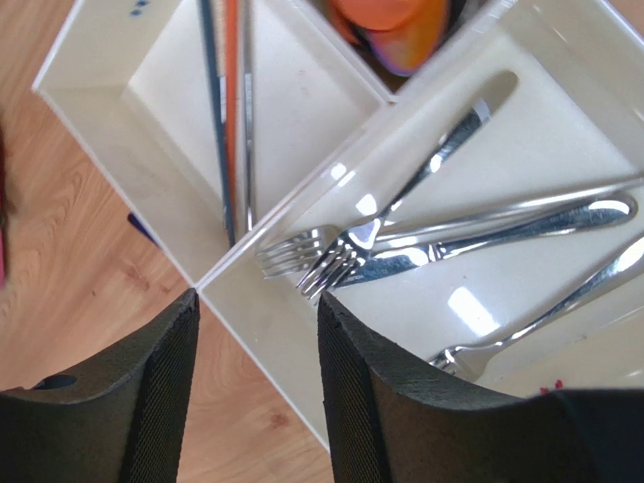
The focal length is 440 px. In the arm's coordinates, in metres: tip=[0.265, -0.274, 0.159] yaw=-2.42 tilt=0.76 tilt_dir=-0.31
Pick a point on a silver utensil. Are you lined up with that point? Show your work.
Silver utensil: at (600, 213)
Going straight down, the gripper lands at: (360, 226)
Gap right in the image ≈ 0.124 m
Gap up in the image ≈ 0.019 m
Image right, in the arm's axes = (cos(yaw), sin(yaw)) = (cos(-2.42), sin(-2.42)) = (-0.751, -0.661)
Image up, in the arm's axes = (-sin(yaw), cos(yaw)) = (0.661, -0.751)
Move = gap right × image right + gap up × image up = 0.124 × (-0.751, -0.661) + 0.019 × (0.661, -0.751) = (-0.081, -0.096) m
New position = tip + move = (0.265, -0.274) + (-0.081, -0.096) = (0.184, -0.370) m
Length of the move = √((-0.081)² + (-0.096)²) = 0.126 m
Lined up (within 0.02 m)? 0.126 ≥ 0.02, so no
